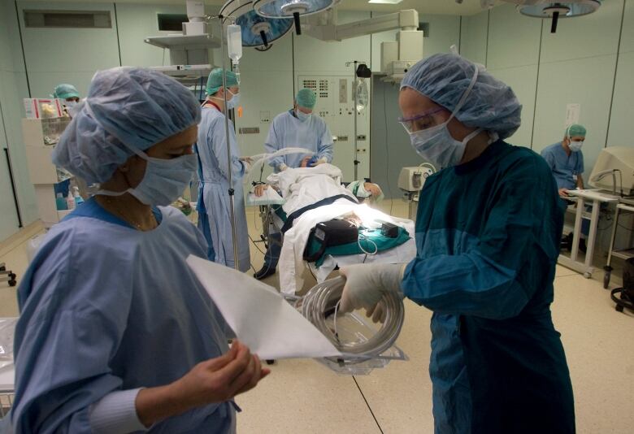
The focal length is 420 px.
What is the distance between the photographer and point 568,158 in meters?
4.52

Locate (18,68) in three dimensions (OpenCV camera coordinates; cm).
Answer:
(-388, -193, 545)

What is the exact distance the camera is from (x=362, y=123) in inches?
251

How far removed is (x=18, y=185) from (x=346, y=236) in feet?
16.2

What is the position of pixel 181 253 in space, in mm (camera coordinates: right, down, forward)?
(-317, 85, 981)

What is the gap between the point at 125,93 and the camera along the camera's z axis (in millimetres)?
830

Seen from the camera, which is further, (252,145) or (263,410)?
(252,145)

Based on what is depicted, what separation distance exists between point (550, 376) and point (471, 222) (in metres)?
0.45

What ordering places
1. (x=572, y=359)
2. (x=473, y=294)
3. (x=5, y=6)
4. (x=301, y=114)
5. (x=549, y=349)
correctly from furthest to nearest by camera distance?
(x=5, y=6), (x=301, y=114), (x=572, y=359), (x=549, y=349), (x=473, y=294)

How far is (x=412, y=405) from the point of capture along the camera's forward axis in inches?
88.6

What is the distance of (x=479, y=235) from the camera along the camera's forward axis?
1052 millimetres

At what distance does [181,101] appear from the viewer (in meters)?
0.90

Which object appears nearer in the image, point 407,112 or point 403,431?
point 407,112

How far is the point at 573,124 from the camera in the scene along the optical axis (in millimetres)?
4430

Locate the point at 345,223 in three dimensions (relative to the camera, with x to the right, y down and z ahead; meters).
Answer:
(0.17, 0.04, 2.52)

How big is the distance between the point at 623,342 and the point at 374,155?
4.46 metres

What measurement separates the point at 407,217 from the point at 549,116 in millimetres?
2160

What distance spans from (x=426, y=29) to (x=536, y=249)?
624 cm

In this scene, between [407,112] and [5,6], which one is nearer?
[407,112]

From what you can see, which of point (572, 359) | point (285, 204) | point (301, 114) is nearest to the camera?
point (572, 359)

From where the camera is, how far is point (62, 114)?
3258mm

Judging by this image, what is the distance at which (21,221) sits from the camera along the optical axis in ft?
17.5

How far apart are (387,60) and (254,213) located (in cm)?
295
